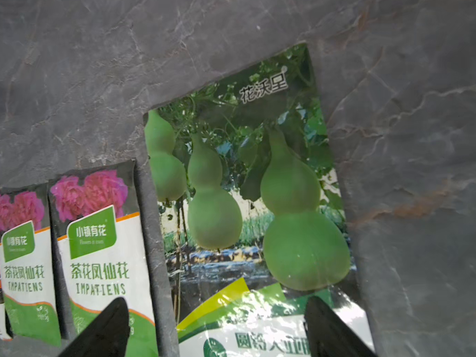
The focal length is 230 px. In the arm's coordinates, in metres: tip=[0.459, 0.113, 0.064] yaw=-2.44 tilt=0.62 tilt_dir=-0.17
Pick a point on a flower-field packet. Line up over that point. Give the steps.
Flower-field packet: pixel (22, 207)
Where the gripper would land: (253, 266)
Gap right in the picture ≈ -0.248 m
Gap up in the picture ≈ 0.017 m
Picture right, in the arm's axes = (cos(yaw), sin(yaw)) = (cos(-2.44), sin(-2.44)) = (-0.764, -0.645)
Picture up, in the arm's axes = (-sin(yaw), cos(yaw)) = (0.645, -0.764)
Move = gap right · picture right + gap up · picture up = -0.248 · (-0.764, -0.645) + 0.017 · (0.645, -0.764) = (0.200, 0.147) m
Goal = tip + move = (0.459, 0.113) + (0.200, 0.147) = (0.659, 0.260) m
Distance to move = √(0.200² + 0.147²) = 0.248 m
Lined up already (within 0.02 m)? 0.248 ≥ 0.02, so no
